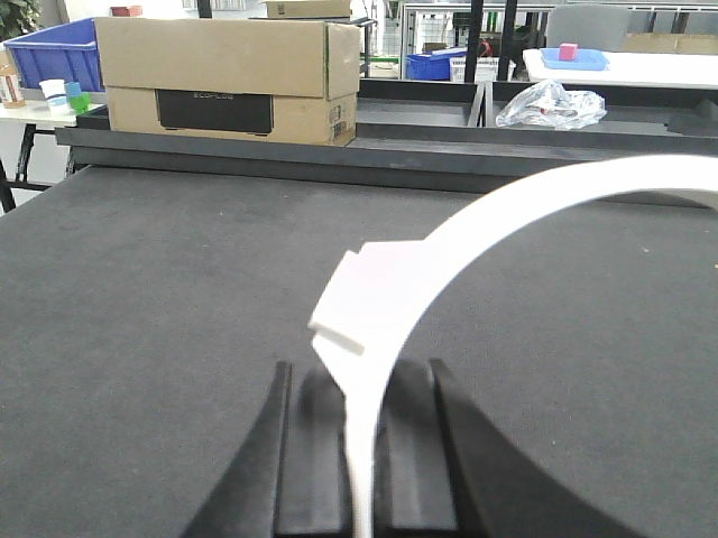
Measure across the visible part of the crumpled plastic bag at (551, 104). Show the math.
Physical span: about 27.0 cm
Opposite edges: (509, 103), (605, 107)
Apparent span = sqrt((605 - 509)^2 + (107 - 103)^2) = 96 px
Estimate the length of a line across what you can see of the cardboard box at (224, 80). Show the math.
Physical span: about 53.5 cm
Opposite edges: (102, 79), (359, 83)
Apparent span = sqrt((359 - 102)^2 + (83 - 79)^2) = 257 px
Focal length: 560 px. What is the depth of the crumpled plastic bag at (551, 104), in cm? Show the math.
Distance from the camera = focal length * physical span / apparent span = 560 * 27.0 / 96 = 157.5 cm
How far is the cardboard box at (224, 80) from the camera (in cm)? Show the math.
Distance from the camera = focal length * physical span / apparent span = 560 * 53.5 / 257 = 116.6 cm
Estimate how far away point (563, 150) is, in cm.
121.8
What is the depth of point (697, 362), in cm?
62.0
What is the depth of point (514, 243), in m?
0.866
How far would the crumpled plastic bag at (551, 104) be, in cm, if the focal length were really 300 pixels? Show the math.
Distance from the camera = focal length * physical span / apparent span = 300 * 27.0 / 96 = 84.4 cm
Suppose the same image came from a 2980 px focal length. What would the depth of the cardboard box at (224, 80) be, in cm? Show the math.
Distance from the camera = focal length * physical span / apparent span = 2980 * 53.5 / 257 = 620.4 cm
